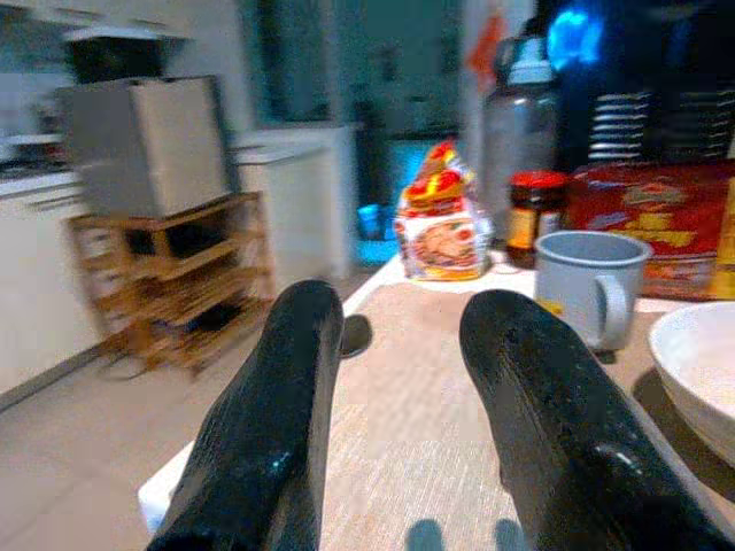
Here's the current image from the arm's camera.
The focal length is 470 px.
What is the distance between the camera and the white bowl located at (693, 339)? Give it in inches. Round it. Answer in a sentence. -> Measured from the camera, the white bowl located at (693, 339) is 11 in away.
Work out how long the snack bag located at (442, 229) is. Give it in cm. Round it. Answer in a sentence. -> The estimated length of the snack bag located at (442, 229) is 14 cm.
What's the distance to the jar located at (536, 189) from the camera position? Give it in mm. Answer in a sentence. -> The jar located at (536, 189) sits 504 mm from the camera.
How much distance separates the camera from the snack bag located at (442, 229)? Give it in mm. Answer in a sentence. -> Relative to the camera, the snack bag located at (442, 229) sits at a depth of 501 mm.
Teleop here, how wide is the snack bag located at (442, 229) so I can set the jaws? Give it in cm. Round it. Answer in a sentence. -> For the snack bag located at (442, 229), the width is 9 cm.
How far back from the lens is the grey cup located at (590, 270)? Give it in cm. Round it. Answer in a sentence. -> In this image, the depth of the grey cup located at (590, 270) is roughly 33 cm.
